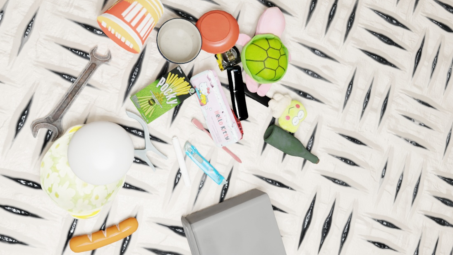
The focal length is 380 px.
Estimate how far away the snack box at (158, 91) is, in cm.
95.7
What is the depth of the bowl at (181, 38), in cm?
97.1
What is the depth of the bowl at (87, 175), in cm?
90.1
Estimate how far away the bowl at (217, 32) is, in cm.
99.0
